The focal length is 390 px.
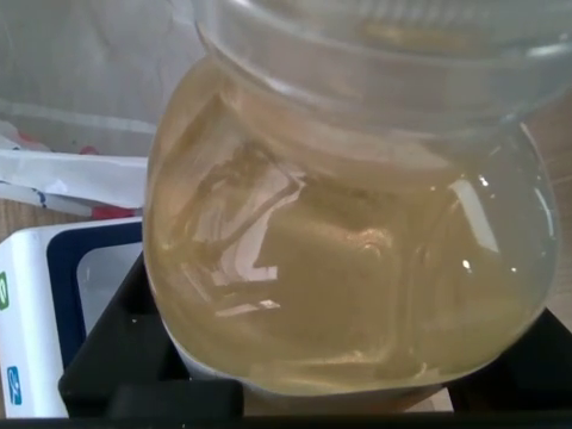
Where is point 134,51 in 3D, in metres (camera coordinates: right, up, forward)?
(-0.113, 0.120, 0.278)

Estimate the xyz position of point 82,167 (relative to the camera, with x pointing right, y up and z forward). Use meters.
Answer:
(-0.093, 0.022, 0.171)

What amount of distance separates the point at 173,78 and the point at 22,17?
0.342 feet

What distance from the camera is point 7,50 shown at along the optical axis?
0.766ft

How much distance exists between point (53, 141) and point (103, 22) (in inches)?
3.82

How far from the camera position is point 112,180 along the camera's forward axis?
18.0cm

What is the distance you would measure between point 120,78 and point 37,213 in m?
0.12

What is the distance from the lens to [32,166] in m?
0.16

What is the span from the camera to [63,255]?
169 millimetres

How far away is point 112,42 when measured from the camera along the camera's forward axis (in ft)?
0.88

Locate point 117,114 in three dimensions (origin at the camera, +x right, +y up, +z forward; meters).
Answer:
(-0.117, 0.069, 0.260)

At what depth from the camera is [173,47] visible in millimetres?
302

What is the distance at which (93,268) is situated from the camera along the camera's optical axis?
0.17 meters

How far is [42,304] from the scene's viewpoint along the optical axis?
160 millimetres

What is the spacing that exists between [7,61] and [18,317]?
171 mm

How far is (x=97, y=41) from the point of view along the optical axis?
0.26 meters

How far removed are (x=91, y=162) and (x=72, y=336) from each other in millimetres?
77
